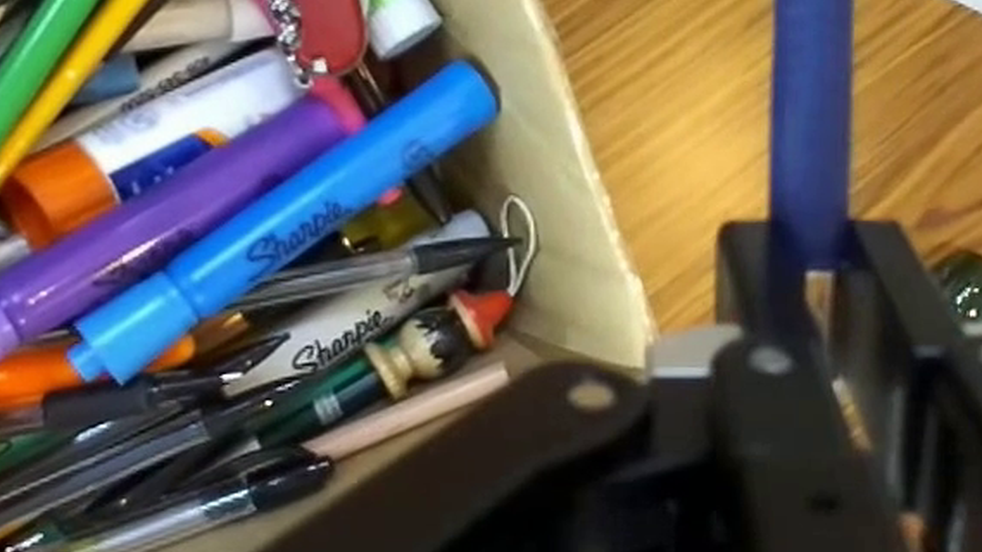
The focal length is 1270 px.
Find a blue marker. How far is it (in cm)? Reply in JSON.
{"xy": [444, 111], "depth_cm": 32.5}
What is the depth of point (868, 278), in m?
0.15
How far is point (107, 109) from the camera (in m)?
0.32
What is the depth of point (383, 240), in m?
0.36
